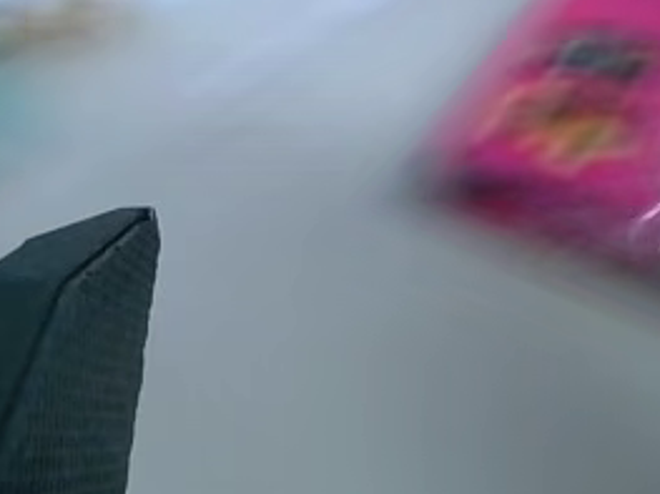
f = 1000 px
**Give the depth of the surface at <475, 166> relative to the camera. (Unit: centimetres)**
32.7 centimetres

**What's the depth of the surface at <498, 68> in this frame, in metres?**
0.361 metres

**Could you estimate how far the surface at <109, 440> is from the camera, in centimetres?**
8.4 centimetres

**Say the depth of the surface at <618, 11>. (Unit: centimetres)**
35.8 centimetres

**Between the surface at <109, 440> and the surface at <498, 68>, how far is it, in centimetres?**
30.0 centimetres

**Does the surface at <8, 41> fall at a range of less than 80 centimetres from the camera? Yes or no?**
Yes

